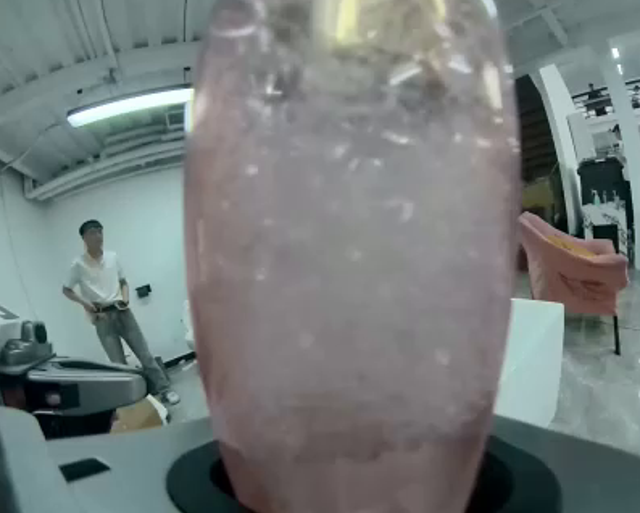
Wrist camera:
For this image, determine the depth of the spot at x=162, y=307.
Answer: ~2.920 m
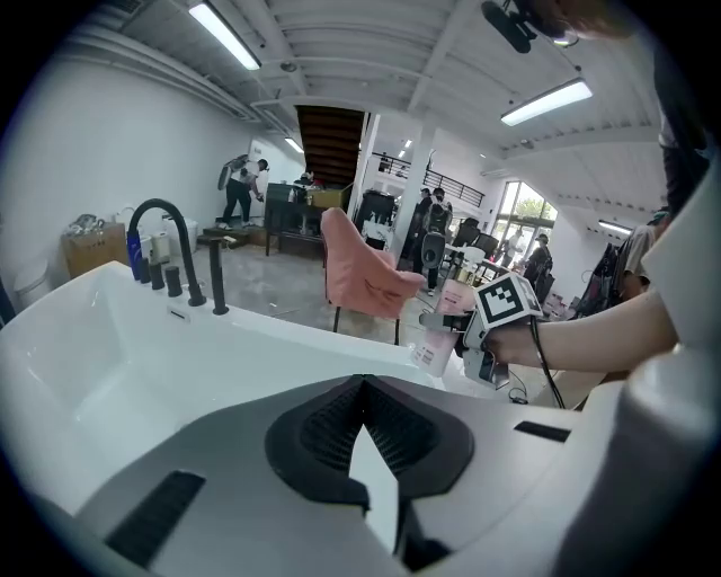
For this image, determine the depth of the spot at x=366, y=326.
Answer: ~1.501 m
